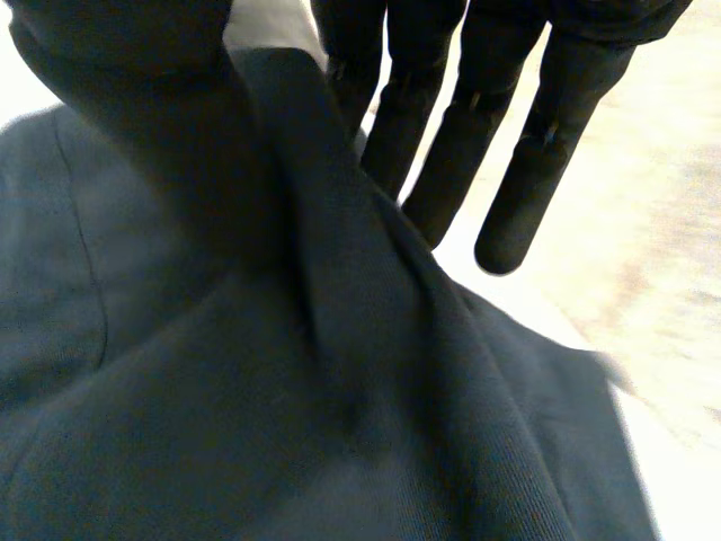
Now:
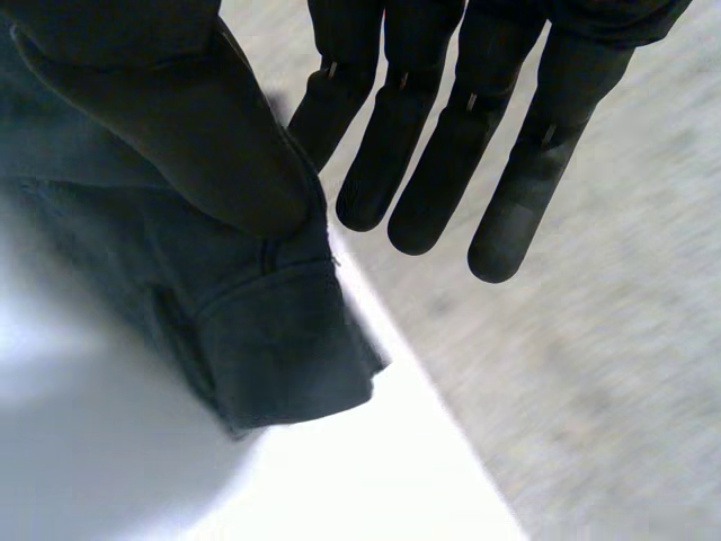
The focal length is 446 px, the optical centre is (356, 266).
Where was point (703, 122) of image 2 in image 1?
out of view
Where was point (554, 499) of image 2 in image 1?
out of view
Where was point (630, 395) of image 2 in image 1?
out of view
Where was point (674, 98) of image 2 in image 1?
out of view
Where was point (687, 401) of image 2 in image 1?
out of view
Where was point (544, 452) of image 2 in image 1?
out of view
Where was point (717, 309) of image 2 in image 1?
out of view
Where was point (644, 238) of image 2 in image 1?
out of view
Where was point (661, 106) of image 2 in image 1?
out of view
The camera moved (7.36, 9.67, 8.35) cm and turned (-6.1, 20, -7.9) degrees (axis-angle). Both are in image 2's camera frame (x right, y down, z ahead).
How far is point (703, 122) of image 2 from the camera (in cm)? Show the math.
Same point in image 1: out of view, so can't triangulate
Estimated depth ≈ 46.8 cm
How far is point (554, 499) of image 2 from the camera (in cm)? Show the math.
Same point in image 1: out of view, so can't triangulate
Estimated depth ≈ 50.8 cm
